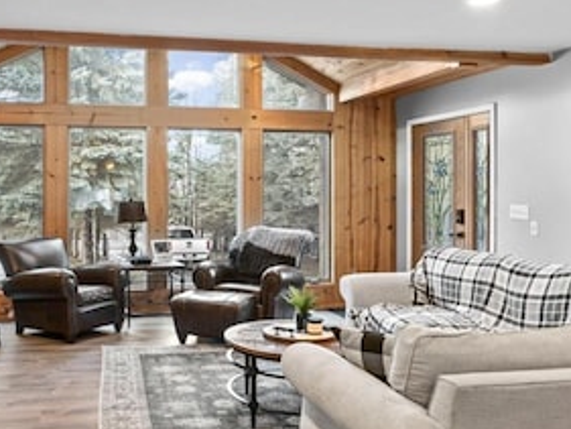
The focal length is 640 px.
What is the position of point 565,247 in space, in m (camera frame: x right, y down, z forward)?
(2.12, 0.24, 5.49)

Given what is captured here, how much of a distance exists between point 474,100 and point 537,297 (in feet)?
9.79

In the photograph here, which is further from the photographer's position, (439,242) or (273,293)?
(439,242)

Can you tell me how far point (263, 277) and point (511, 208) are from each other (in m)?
2.26

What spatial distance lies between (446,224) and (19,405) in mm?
4672

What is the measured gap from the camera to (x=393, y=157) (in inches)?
304

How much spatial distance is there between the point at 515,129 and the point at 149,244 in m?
3.66

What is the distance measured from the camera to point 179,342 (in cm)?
542

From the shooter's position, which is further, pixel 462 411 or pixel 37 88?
pixel 37 88

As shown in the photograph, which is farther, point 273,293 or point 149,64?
point 149,64

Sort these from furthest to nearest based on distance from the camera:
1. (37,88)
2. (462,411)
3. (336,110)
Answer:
1. (336,110)
2. (37,88)
3. (462,411)

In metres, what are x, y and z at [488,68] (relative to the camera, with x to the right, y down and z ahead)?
(1.74, -1.31, 6.02)

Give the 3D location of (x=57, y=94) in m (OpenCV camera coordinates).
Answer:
(-2.40, -1.27, 6.38)

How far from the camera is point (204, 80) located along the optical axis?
7.01m

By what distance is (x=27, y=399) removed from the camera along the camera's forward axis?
383cm

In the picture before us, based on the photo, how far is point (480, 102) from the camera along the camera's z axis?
6.34 meters

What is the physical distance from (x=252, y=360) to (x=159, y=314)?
3201 mm

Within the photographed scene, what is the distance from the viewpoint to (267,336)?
3.76 metres

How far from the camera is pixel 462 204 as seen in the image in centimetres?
668

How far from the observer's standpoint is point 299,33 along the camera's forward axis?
451 cm

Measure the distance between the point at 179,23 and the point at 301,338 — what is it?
2134 mm

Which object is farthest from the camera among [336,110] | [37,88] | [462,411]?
[336,110]

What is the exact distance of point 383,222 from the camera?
7.73 metres
